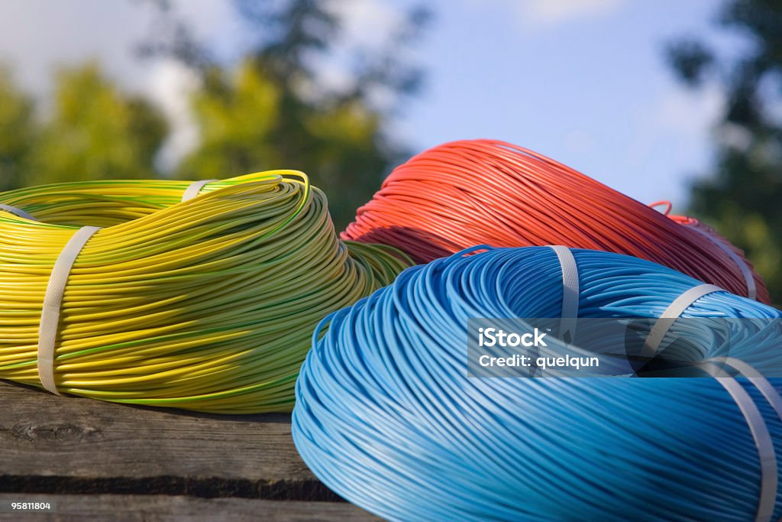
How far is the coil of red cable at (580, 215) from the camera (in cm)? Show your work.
Endpoints: (342, 233), (765, 287)
Actual span ≈ 29.4 cm
Span in the image = sqrt((765 - 342)^2 + (287 - 233)^2) = 426 px
Focal length ≈ 1920 px
Distance = focal length * actual span / span in the image = 1920 * 29.4 / 426 = 132.5 cm
